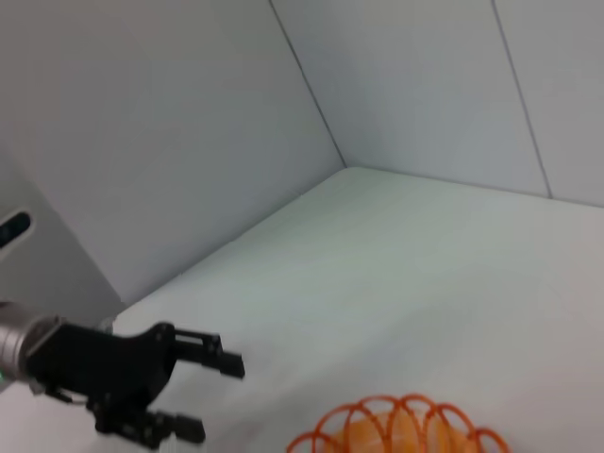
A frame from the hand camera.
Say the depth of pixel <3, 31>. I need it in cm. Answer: ~69.5 cm.
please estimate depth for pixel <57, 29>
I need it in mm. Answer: ~720 mm.
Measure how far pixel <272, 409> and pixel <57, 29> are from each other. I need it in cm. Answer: ~54.5 cm.
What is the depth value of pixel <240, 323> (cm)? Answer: ~62.8 cm.
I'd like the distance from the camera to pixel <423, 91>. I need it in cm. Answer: ~64.8 cm.
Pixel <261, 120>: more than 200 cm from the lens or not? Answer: No.
